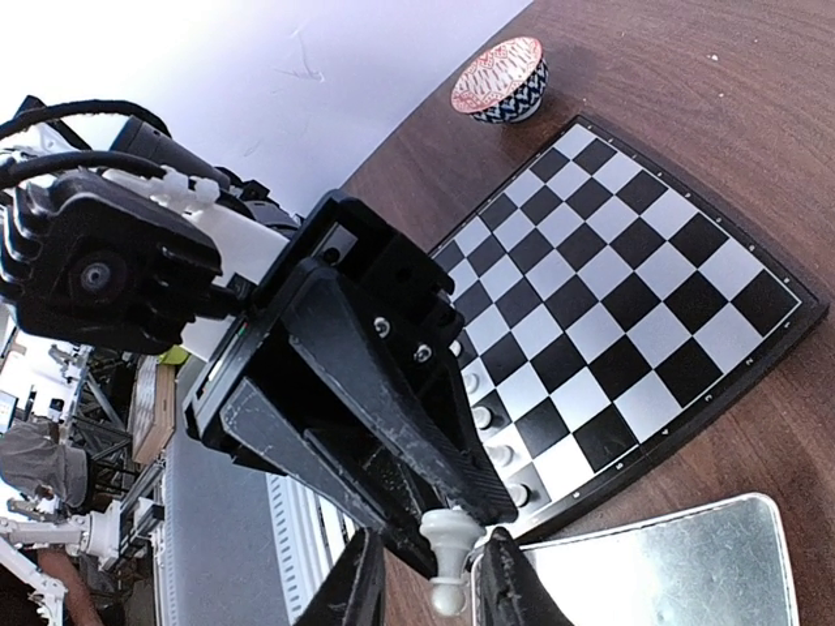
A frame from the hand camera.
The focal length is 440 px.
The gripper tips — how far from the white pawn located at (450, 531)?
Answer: around 7 millimeters
